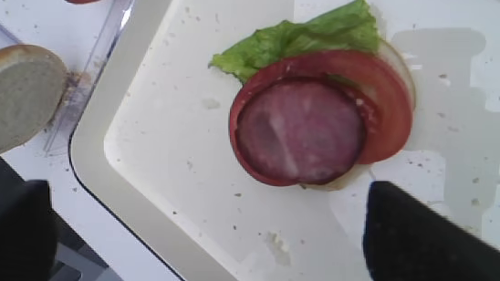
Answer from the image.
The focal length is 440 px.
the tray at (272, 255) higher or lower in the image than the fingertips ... lower
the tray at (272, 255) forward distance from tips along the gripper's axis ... 12 cm
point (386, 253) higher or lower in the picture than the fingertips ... lower
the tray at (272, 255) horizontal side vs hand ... right
